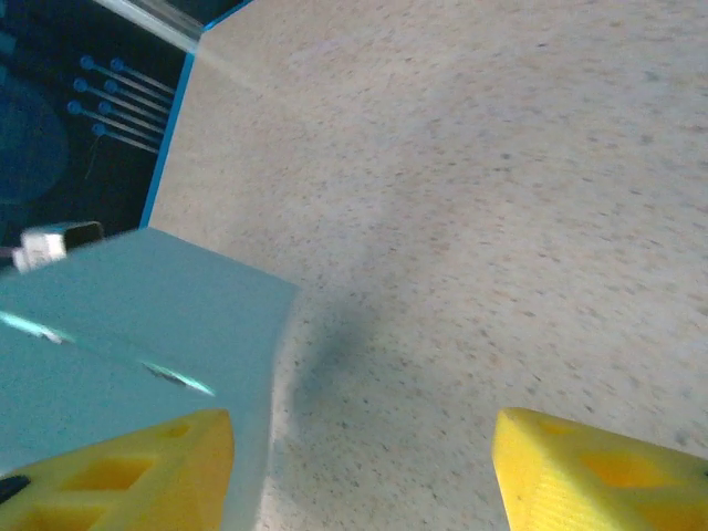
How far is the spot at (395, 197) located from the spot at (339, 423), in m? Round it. Estimated: 0.17 m.
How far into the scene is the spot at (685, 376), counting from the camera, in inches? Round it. Depth: 7 in.
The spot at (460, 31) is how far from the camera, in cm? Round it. About 31 cm from the camera.
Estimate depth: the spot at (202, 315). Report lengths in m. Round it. Roughly 0.19 m from the viewpoint.
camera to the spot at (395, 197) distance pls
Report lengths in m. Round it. Looks like 0.32 m.
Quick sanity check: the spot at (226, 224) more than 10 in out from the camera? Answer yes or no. Yes
